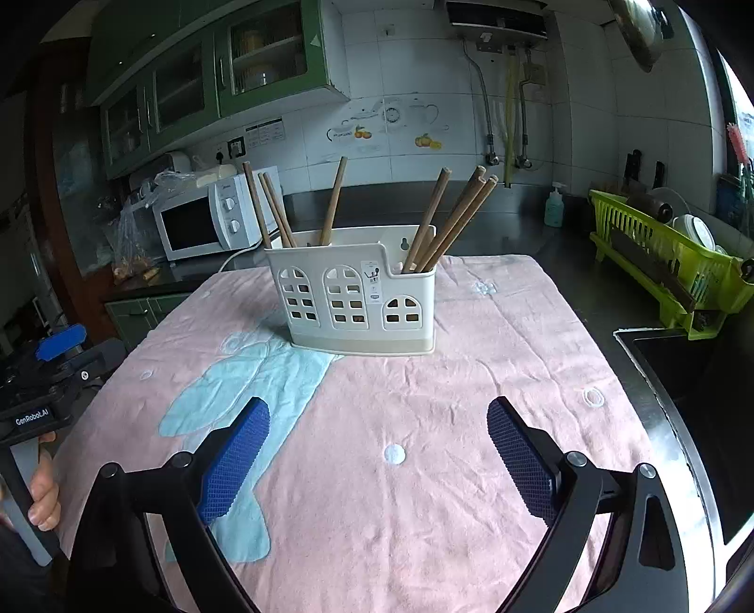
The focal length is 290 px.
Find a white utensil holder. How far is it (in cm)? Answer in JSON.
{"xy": [347, 299], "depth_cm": 32.3}
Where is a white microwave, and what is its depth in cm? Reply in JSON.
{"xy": [213, 218], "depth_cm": 78.5}
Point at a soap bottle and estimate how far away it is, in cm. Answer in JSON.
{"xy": [553, 207], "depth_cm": 81.0}
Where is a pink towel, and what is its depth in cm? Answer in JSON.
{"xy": [438, 531], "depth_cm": 17.7}
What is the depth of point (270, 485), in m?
0.221
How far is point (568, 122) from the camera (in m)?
0.666
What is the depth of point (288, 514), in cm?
19.7
